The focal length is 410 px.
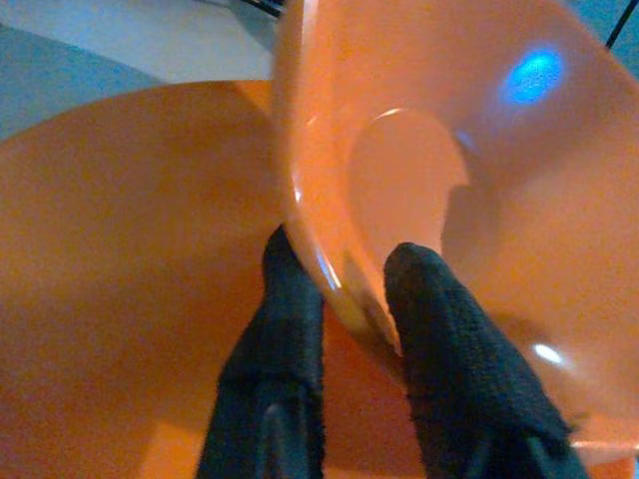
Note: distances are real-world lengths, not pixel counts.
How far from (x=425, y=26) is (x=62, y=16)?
0.20 meters

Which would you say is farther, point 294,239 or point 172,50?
point 172,50

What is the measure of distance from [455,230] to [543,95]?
0.07 metres

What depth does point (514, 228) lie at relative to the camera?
0.18m

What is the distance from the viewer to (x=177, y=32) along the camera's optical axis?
0.26 metres

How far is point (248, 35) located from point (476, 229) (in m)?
0.24

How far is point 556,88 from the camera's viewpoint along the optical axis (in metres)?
0.17

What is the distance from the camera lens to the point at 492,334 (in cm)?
6.5

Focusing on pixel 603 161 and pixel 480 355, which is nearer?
pixel 480 355

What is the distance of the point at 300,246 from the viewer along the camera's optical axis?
78 millimetres

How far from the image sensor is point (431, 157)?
162 millimetres

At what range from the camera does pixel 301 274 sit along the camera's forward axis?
77 millimetres

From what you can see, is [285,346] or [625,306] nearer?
[285,346]

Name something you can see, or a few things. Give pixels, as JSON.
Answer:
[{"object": "orange plate", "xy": [119, 249]}]

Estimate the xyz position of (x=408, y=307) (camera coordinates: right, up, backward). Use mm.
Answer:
(17, -12, -77)

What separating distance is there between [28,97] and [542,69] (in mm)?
219

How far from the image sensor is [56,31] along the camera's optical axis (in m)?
0.21

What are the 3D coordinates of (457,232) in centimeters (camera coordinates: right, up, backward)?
(5.6, 0.5, -16.5)
